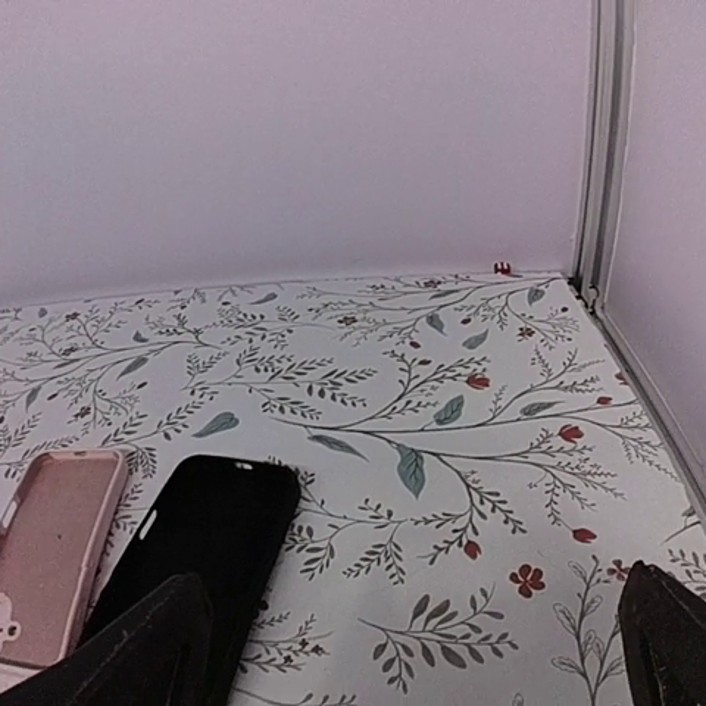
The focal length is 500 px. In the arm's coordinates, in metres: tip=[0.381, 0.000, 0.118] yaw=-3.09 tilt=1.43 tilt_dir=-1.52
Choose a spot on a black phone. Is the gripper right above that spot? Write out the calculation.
Black phone: at (216, 525)
Where the gripper would land: below the image
Error right in the image ≈ -0.101 m
Error up in the image ≈ 0.098 m
Image right, in the arm's axes = (cos(yaw), sin(yaw)) = (cos(-3.09), sin(-3.09)) = (-0.999, -0.052)
Image up, in the arm's axes = (-sin(yaw), cos(yaw)) = (0.052, -0.999)
Move = error right * image right + error up * image up = -0.101 * (-0.999, -0.052) + 0.098 * (0.052, -0.999) = (0.106, -0.093) m
New position = tip + move = (0.381, 0.000) + (0.106, -0.093) = (0.487, -0.093) m
Length of the move = sqrt(0.106^2 + (-0.093)^2) = 0.141 m
Lined up (within 0.02 m)? 0.141 >= 0.02, so no
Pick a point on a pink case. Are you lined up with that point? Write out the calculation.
Pink case: at (24, 617)
Where the gripper would land: below the image
Error right in the image ≈ -0.198 m
Error up in the image ≈ 0.027 m
Image right, in the arm's axes = (cos(yaw), sin(yaw)) = (cos(-3.09), sin(-3.09)) = (-0.999, -0.052)
Image up, in the arm's axes = (-sin(yaw), cos(yaw)) = (0.052, -0.999)
Move = error right * image right + error up * image up = -0.198 * (-0.999, -0.052) + 0.027 * (0.052, -0.999) = (0.199, -0.017) m
New position = tip + move = (0.381, 0.000) + (0.199, -0.017) = (0.580, -0.017) m
Length of the move = sqrt(0.199^2 + (-0.017)^2) = 0.200 m
Lined up (within 0.02 m)? 0.200 >= 0.02, so no
